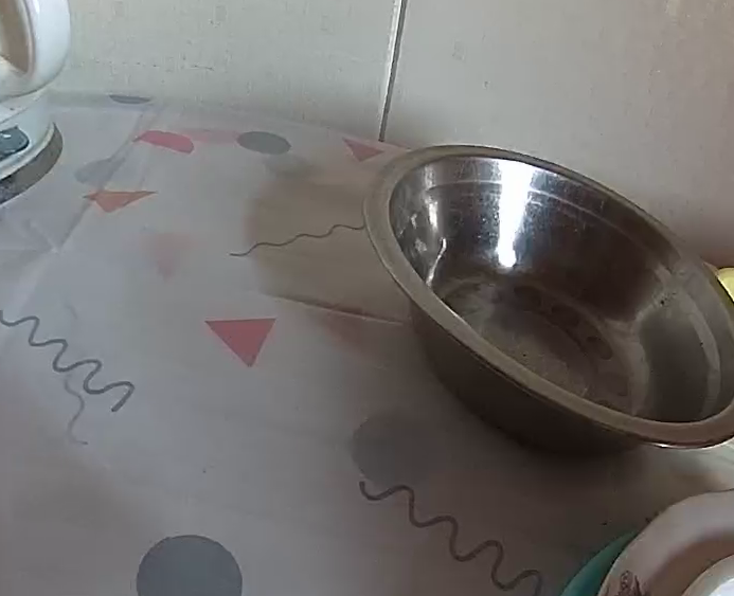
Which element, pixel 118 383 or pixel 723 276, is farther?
pixel 723 276

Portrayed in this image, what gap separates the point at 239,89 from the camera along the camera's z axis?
403mm

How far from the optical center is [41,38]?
0.225 metres

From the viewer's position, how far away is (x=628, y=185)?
0.432m

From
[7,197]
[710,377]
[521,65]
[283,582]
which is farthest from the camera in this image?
[521,65]

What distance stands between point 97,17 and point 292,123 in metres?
0.142

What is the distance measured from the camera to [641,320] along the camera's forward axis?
299 millimetres

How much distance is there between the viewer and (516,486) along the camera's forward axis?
22.4 centimetres

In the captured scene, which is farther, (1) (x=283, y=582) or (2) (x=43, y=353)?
(2) (x=43, y=353)

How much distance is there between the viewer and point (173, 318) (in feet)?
0.815

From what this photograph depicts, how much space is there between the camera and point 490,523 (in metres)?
0.209

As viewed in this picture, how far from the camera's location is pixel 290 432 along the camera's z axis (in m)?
0.219

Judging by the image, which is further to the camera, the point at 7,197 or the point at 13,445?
the point at 7,197

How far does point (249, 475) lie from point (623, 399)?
17.4 cm

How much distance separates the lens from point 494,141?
420 mm

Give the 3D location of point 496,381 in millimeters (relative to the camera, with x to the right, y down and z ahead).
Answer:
(44, 26, 215)

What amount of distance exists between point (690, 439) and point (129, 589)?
0.592 ft

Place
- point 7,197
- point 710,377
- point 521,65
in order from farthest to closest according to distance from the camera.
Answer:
point 521,65
point 7,197
point 710,377

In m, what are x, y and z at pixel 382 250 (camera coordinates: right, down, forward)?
(0.006, -0.016, 0.223)

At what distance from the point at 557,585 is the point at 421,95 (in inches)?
11.97

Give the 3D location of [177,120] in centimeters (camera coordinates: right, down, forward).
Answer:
(-11.0, -11.4, 38.5)

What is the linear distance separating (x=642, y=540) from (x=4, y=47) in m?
0.319

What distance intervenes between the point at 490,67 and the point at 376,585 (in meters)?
0.322
